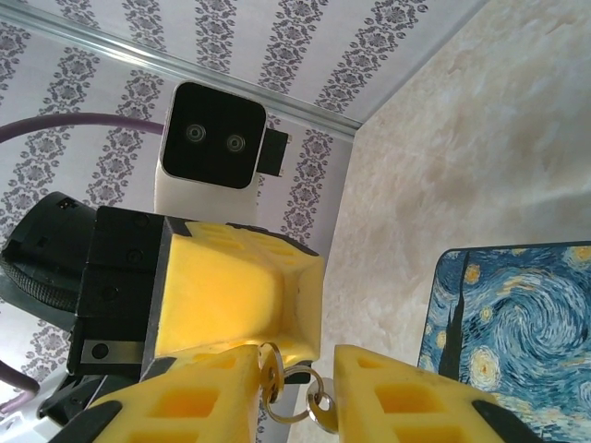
How far away does the surface at (194, 196) sit from the point where this was shot? -> roughly 16.8 centimetres
i need the depth for the surface at (283, 214) -> roughly 81.5 centimetres
Is it the surface at (150, 58) or the surface at (523, 350) that's farther from the camera? -> the surface at (150, 58)
Does the surface at (191, 316) lie farther from the camera than the surface at (385, 241)? Return a boolean. -> false
So how far away from us is the surface at (524, 376) in this picture? -> roughly 16.9 centimetres
